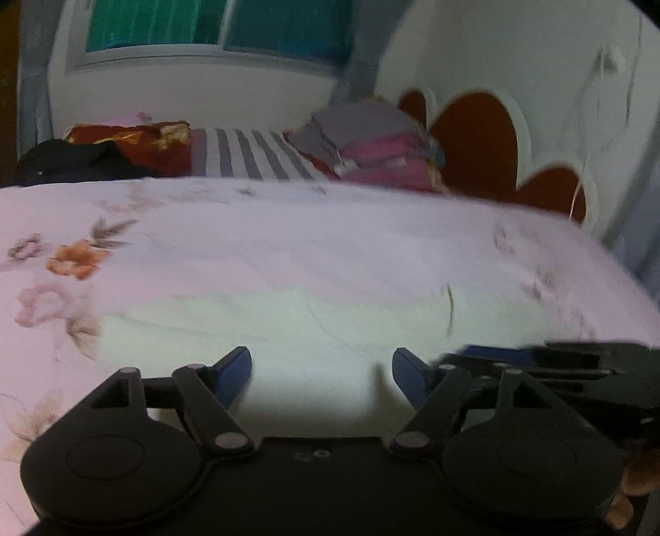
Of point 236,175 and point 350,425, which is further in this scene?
point 236,175

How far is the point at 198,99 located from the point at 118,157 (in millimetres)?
854

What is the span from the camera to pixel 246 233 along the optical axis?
0.900 feet

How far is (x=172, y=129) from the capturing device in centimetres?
95.1

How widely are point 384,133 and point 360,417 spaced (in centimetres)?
132.4

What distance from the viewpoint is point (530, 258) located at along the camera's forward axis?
427mm

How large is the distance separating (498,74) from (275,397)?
165.2cm

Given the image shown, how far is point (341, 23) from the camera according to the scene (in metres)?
1.332

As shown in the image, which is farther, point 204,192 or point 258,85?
point 258,85

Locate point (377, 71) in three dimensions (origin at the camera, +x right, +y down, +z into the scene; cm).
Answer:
(32.4, -125.6, 151.9)

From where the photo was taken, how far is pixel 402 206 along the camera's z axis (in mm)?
413

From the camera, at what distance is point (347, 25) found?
1.345 metres

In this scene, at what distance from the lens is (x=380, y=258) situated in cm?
29.7

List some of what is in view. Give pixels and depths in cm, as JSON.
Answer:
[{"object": "floral bedsheet", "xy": [288, 230], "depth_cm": 29.6}]

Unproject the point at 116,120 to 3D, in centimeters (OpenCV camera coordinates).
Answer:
(-107.7, -83.3, 117.0)

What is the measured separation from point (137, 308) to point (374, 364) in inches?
6.41

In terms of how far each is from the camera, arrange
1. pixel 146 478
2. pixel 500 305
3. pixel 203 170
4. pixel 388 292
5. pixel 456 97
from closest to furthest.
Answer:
pixel 146 478 → pixel 388 292 → pixel 500 305 → pixel 203 170 → pixel 456 97

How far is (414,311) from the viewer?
0.816 ft
